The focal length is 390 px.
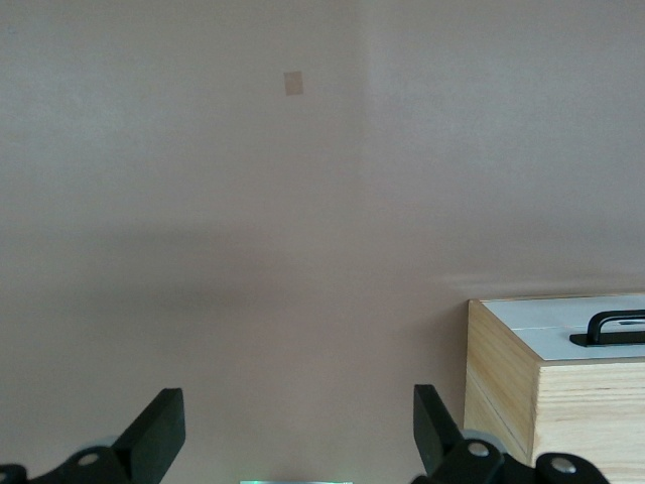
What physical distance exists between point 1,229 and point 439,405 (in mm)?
679

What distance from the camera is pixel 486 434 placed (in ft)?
1.768

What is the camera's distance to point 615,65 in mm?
525

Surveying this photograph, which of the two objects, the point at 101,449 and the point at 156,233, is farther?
the point at 156,233

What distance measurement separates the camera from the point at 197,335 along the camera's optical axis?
0.605 meters

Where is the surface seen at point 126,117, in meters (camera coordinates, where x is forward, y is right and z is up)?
(0.537, -0.276, 0.178)

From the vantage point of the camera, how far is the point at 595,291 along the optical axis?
1.948ft

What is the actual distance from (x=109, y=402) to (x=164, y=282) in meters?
0.230

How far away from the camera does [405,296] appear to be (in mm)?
594

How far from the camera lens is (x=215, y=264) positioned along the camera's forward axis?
0.581 m

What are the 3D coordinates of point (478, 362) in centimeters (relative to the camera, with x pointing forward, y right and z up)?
(57.1, 22.4, -17.1)

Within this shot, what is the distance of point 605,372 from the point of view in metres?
0.392

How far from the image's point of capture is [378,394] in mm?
628

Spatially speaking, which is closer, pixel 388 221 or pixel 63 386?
pixel 388 221

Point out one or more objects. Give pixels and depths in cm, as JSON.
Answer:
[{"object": "cabinet", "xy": [549, 387], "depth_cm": 39.8}]

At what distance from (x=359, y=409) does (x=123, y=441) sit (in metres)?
0.570

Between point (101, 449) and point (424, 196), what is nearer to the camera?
point (101, 449)

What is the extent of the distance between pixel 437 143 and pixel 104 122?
0.466m
